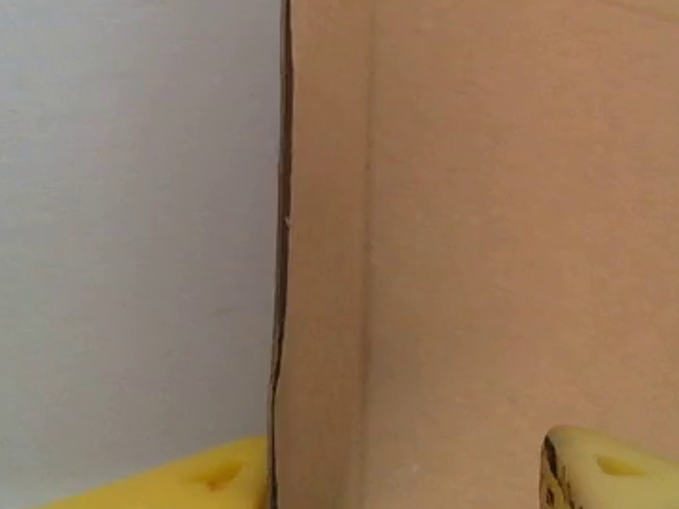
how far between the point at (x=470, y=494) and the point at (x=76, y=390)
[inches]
roughly 3.0 in
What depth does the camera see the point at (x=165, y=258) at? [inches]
roughly 4.8 in
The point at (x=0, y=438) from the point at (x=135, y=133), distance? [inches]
roughly 1.9 in
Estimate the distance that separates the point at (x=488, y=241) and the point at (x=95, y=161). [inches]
roughly 2.9 in
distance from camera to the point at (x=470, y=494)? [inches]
roughly 5.8 in
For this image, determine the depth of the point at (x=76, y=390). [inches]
roughly 4.6 in
